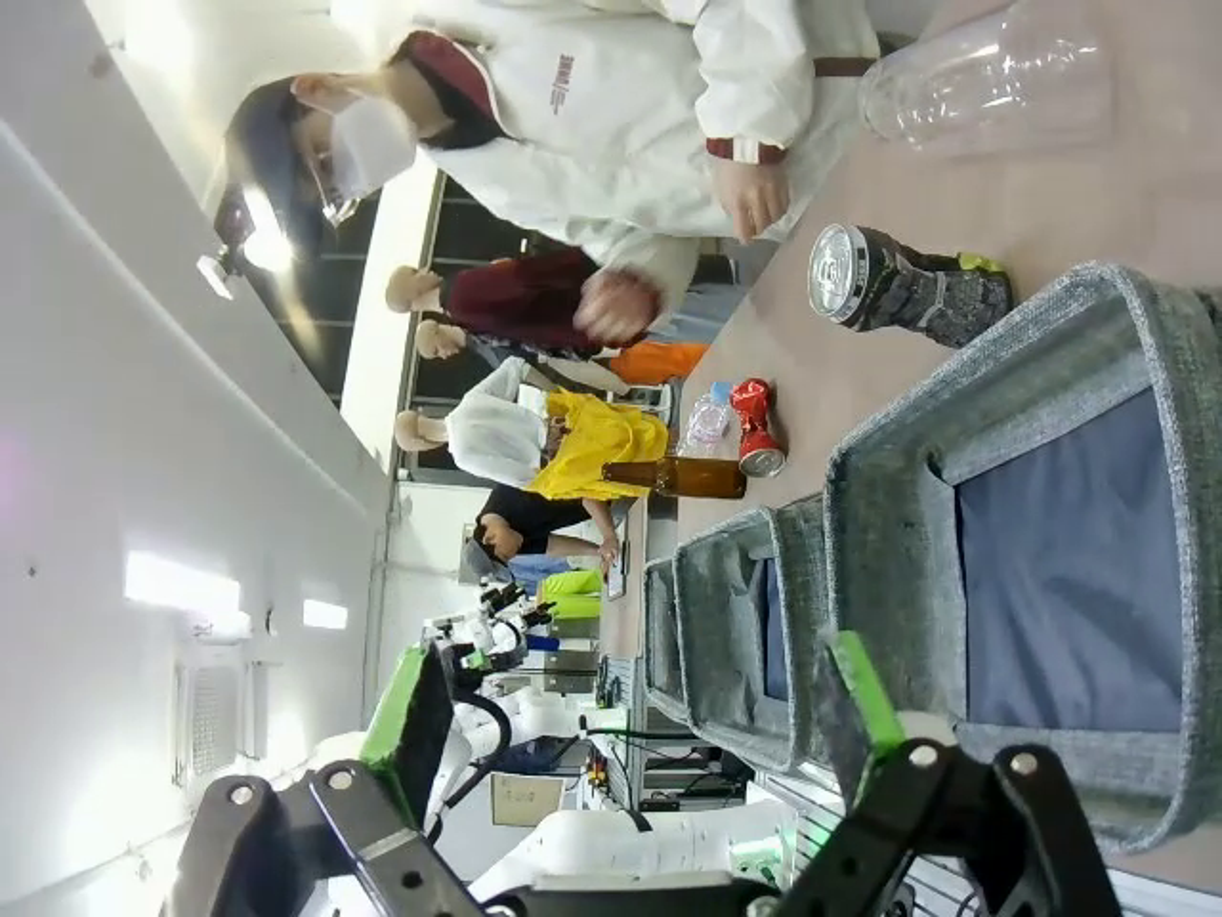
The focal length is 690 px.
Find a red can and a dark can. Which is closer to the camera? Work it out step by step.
Red can: at (760, 457), depth ≈ 78.2 cm
Dark can: at (871, 281), depth ≈ 35.3 cm
Comparison: 35.3 < 78.2
Closer to the camera: dark can
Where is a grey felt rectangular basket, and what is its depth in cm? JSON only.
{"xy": [1110, 335], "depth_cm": 25.9}
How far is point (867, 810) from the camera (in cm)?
8.4
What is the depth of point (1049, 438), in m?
0.334
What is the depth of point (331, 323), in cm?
526.2
